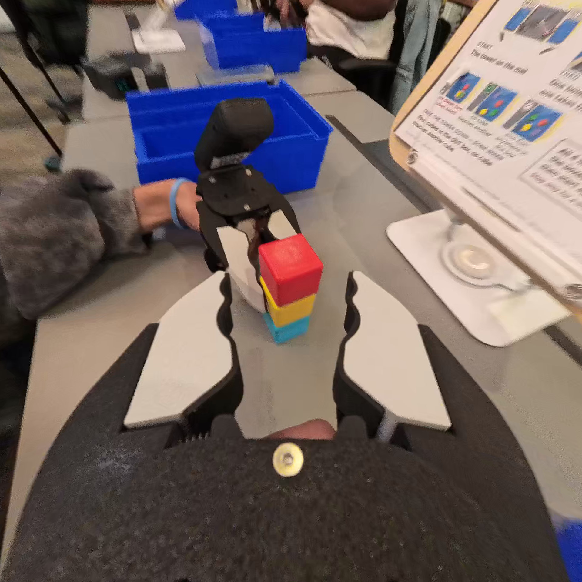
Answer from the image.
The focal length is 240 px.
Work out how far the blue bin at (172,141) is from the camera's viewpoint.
0.468 metres.
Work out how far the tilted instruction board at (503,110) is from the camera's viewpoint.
0.225 metres.
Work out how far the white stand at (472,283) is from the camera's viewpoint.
0.339 metres.
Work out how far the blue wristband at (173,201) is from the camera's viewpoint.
0.304 metres.
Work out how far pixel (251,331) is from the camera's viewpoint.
0.295 metres.
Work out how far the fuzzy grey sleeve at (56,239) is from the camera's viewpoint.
0.261 metres.
